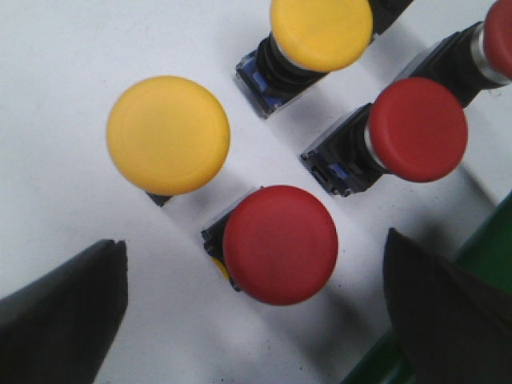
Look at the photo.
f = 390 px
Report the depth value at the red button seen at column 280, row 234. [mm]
128
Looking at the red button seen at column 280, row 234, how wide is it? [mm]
38
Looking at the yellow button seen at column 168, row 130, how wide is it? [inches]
1.5
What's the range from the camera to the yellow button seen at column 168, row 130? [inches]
4.9
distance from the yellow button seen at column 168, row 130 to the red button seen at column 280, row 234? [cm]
4.9
